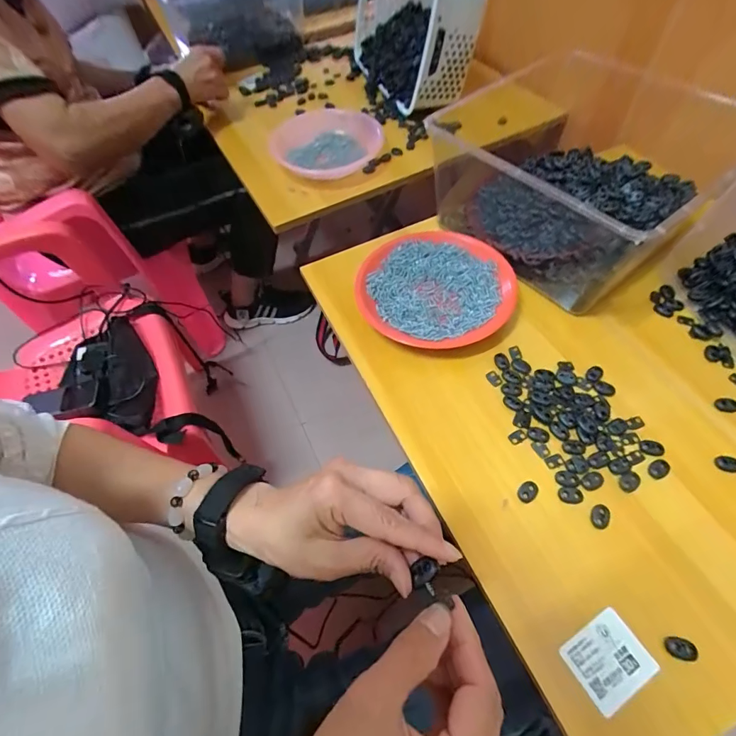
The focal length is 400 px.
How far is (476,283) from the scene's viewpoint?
0.513 m

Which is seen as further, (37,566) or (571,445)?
(571,445)

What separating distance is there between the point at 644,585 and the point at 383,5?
3.348ft

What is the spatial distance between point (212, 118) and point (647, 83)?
0.762m

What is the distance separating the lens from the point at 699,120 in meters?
0.597

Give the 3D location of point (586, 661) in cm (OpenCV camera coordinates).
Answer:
(17.2, 23.1, 31.7)

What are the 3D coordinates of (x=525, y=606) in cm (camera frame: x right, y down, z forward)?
(13.3, 20.1, 33.8)

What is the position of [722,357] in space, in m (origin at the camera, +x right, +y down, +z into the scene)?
(0.392, -0.012, 0.445)

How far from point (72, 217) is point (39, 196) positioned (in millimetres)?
67

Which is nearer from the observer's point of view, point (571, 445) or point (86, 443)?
point (86, 443)

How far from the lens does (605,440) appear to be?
0.406m

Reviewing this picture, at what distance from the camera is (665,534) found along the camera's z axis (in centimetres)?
36.1

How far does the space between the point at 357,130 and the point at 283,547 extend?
2.443 feet

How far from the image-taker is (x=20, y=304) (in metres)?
0.827

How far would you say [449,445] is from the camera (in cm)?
41.4

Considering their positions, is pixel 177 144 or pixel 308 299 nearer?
pixel 177 144

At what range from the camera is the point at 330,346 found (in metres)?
1.128

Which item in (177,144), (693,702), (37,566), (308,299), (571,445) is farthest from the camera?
(308,299)

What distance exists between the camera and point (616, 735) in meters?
0.287

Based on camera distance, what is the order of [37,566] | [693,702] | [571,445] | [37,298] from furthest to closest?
[37,298] > [571,445] > [693,702] > [37,566]

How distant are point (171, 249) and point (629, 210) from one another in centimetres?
82.7

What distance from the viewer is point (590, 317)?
49.2cm

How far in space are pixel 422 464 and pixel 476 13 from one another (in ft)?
2.366
